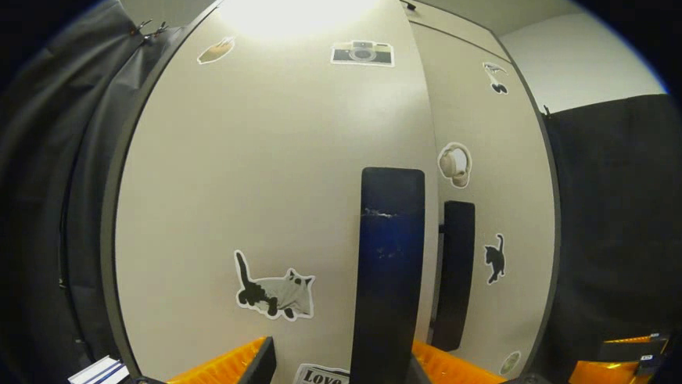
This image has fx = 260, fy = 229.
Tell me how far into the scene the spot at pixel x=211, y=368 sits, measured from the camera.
7.8 cm
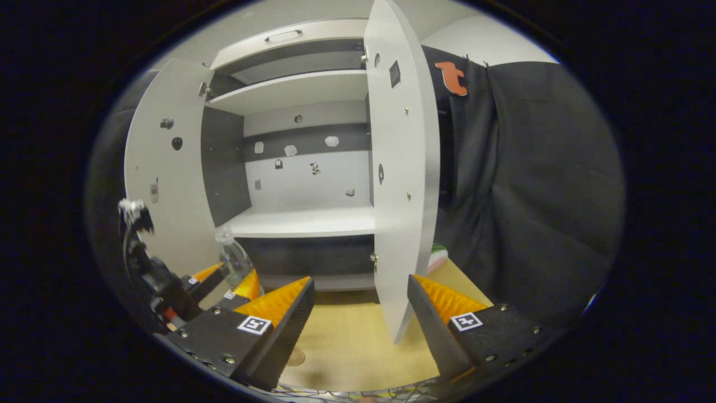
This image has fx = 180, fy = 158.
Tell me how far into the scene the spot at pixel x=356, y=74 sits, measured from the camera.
33.1 cm
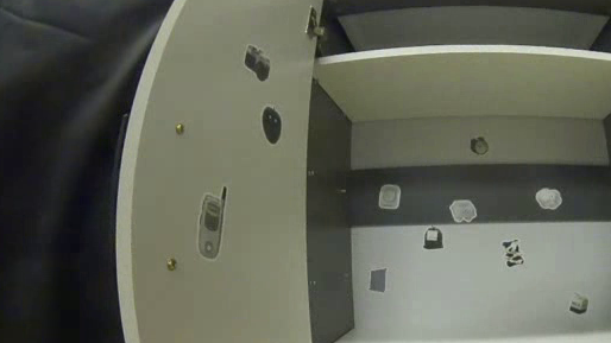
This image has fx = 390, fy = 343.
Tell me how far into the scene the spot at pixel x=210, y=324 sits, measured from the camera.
24.9 cm
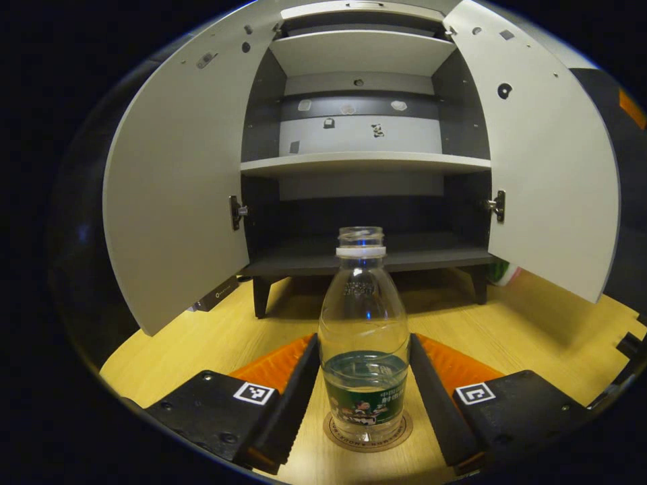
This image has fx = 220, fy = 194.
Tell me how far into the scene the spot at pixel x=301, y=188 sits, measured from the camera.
58.8 cm
